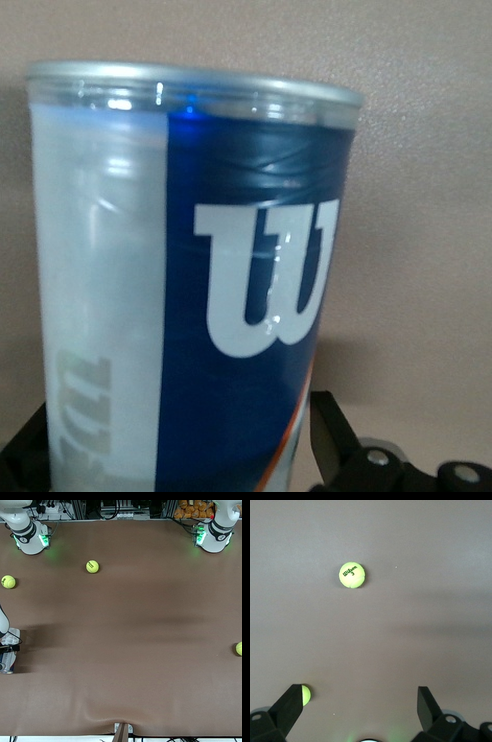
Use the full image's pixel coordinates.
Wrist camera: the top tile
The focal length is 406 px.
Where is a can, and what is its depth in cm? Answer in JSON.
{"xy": [194, 291], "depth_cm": 8.9}
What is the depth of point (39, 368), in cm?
15.9
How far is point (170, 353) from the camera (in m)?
0.092
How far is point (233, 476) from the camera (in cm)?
10.5
